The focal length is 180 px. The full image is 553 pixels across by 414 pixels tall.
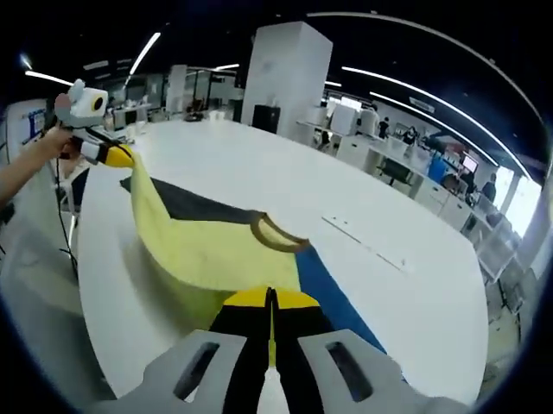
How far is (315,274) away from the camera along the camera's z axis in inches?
12.31

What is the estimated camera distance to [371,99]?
197.88 inches

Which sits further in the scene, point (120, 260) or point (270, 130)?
point (270, 130)

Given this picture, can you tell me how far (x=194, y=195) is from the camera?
453mm

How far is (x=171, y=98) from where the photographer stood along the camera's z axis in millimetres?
4213

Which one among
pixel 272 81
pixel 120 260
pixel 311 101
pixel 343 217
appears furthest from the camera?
pixel 311 101

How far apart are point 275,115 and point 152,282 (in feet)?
9.156

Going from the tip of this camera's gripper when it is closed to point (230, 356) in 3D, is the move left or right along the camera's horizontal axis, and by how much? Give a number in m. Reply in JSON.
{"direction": "left", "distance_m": 0.026}

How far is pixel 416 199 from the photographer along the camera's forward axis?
1672mm

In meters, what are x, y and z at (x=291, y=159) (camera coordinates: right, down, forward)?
(0.084, -0.227, 0.828)

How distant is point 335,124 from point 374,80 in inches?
169.27

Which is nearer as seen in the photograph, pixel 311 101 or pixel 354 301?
pixel 354 301

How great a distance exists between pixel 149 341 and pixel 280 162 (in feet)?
2.430

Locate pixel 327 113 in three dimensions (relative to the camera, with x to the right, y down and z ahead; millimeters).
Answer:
(790, -1400, 2367)

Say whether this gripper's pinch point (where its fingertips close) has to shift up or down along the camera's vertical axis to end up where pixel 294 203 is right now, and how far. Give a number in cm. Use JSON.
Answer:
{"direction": "up", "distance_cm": 6.7}

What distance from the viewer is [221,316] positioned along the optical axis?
0.242 ft

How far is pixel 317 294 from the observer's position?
0.277 metres

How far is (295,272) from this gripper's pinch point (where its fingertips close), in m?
0.196

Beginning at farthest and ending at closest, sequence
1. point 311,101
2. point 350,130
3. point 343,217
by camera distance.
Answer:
point 311,101
point 350,130
point 343,217

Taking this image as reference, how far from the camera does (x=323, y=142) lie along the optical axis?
13.703 feet

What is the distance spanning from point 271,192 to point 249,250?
0.238 m

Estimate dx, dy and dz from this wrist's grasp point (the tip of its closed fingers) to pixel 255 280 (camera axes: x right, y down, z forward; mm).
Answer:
(-41, 65, 158)

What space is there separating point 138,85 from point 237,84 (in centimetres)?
355.5

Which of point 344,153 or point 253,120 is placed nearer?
point 344,153

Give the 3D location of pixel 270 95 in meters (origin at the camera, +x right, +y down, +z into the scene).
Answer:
(-0.042, -1.830, 2.569)

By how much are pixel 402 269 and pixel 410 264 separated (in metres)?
0.050

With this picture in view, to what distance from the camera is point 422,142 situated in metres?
4.185
